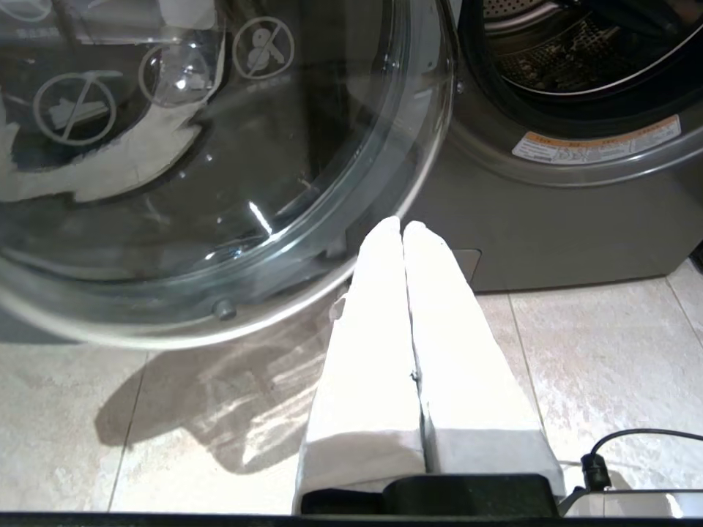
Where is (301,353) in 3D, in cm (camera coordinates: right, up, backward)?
(-9.1, -16.0, -85.1)

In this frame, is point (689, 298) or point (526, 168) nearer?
point (526, 168)

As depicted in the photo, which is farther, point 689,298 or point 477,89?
point 689,298

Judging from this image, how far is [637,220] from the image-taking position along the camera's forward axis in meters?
0.782

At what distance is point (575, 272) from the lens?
88.5 cm

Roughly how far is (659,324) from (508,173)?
491mm

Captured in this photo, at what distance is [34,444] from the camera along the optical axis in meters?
0.766

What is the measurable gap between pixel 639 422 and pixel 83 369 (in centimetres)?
95.6

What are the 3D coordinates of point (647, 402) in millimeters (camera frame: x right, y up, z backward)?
(504, -238, -797)

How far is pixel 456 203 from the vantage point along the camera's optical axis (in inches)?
28.00

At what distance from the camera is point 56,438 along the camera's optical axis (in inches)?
30.36

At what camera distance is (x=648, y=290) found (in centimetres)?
93.7

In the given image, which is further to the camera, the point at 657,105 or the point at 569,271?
the point at 569,271

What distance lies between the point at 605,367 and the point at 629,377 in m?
0.041

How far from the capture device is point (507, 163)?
0.673 meters

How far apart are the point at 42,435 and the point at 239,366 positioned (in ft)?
1.080

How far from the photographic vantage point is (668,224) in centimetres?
80.3

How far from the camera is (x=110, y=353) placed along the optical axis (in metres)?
0.850

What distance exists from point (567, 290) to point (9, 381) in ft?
3.419

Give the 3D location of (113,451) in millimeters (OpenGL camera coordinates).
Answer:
(-381, -302, -757)

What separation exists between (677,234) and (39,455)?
113.7 cm
